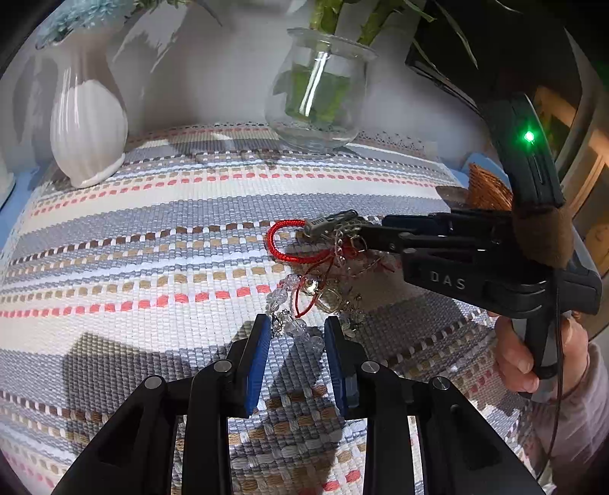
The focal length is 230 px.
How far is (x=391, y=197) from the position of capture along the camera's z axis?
25.4 centimetres

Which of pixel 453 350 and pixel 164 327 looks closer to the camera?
pixel 164 327

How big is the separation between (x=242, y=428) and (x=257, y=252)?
0.113m

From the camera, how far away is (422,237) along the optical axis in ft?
0.412

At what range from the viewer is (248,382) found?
0.070 meters

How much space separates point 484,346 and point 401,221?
0.139m

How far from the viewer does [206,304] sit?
0.426 feet

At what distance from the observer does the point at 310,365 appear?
0.121 m

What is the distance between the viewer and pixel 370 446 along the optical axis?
0.045m

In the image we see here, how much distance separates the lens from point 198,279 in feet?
0.454

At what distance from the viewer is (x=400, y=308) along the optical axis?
15.8cm

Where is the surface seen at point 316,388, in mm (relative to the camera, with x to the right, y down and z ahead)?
(9, 69, 113)

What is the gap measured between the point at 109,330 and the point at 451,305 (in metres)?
0.257

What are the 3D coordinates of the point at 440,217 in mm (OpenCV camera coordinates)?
(112, -34, 160)

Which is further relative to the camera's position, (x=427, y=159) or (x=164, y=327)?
(x=427, y=159)

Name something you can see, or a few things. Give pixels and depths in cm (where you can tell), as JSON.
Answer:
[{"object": "silver hair clip", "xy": [327, 225], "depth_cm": 17.8}, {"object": "striped woven mat", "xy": [152, 236], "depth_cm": 14.9}, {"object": "woven wicker basket", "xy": [487, 187], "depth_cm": 23.4}, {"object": "white ribbed vase", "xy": [88, 130]}, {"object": "red cord bracelet", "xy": [280, 244]}]

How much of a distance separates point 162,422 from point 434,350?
168 millimetres

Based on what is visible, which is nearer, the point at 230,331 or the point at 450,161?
the point at 230,331
